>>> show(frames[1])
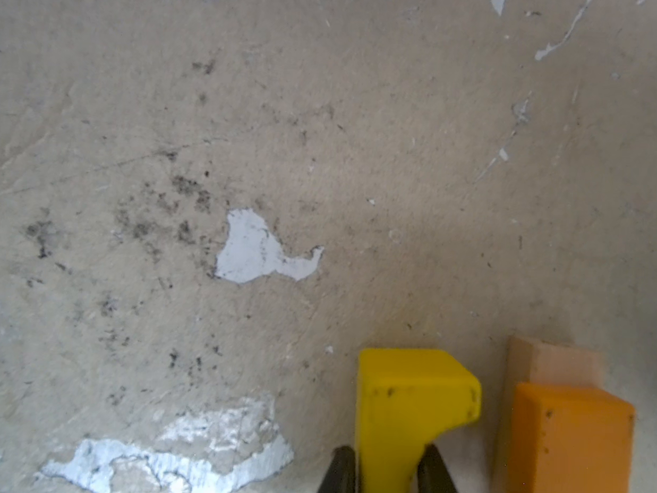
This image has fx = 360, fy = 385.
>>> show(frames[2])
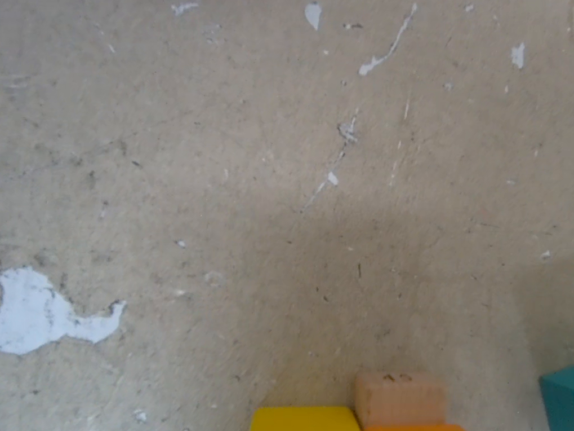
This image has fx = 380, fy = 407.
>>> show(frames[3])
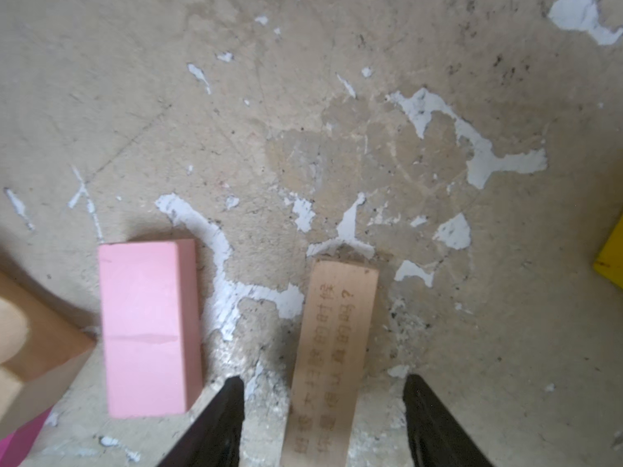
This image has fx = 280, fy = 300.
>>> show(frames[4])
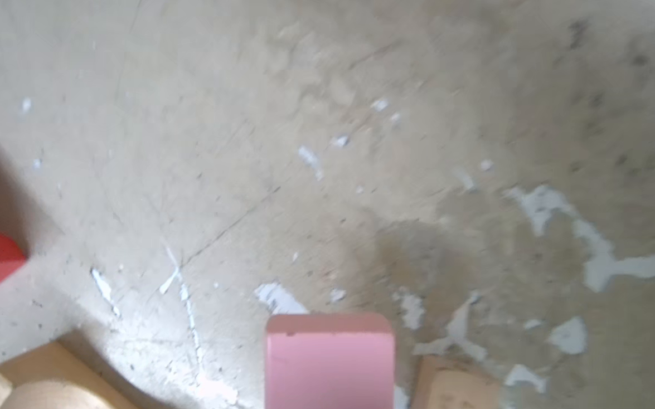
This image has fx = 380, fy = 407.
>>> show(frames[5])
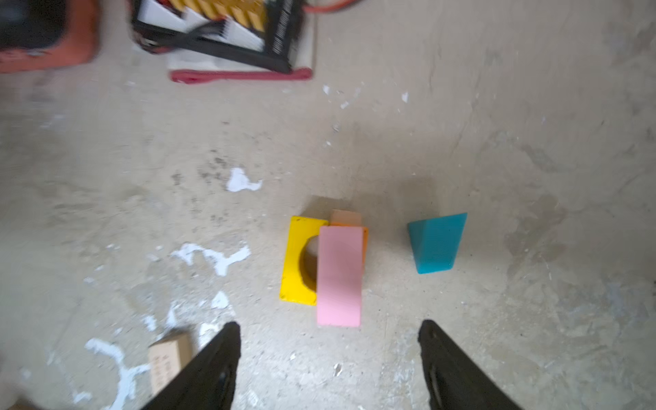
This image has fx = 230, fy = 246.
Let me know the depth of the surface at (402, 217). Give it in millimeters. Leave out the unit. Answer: 197
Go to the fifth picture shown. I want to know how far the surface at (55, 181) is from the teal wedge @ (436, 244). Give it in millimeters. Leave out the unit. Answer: 343
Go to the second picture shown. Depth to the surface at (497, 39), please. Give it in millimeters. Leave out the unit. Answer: 126
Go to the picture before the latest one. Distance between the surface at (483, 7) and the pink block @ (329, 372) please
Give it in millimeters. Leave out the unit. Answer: 139
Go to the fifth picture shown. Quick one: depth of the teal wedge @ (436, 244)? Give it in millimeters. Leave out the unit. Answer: 171
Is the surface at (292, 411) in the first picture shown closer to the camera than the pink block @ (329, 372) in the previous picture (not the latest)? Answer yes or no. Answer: no
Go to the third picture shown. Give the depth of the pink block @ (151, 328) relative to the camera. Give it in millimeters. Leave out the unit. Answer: 103
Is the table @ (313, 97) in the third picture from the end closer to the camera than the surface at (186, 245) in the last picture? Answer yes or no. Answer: yes
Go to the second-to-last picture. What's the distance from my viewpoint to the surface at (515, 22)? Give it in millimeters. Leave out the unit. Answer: 153
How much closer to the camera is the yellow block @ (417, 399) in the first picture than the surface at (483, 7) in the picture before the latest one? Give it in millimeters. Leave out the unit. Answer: 71
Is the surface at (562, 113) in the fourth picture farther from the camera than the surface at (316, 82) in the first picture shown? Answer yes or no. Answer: yes
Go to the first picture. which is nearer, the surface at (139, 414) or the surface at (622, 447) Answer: surface at (622, 447)
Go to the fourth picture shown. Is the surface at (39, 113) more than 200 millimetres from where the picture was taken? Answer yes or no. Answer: no
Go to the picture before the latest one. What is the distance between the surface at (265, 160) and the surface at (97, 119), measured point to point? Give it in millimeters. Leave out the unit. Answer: 63
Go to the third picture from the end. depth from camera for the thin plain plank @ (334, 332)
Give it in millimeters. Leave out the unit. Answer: 102
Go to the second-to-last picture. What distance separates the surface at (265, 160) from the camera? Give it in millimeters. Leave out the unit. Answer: 143
